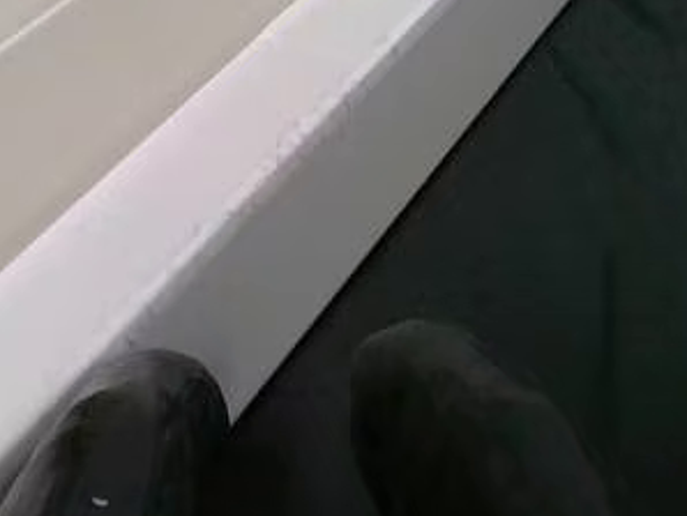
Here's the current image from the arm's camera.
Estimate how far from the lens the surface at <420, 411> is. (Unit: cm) Close to 8.1 centimeters.
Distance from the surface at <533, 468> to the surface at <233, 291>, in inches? Best guess: 1.8 inches.
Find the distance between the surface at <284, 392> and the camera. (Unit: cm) Approximately 12.7 centimeters.
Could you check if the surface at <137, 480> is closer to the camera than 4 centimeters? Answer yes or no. No.
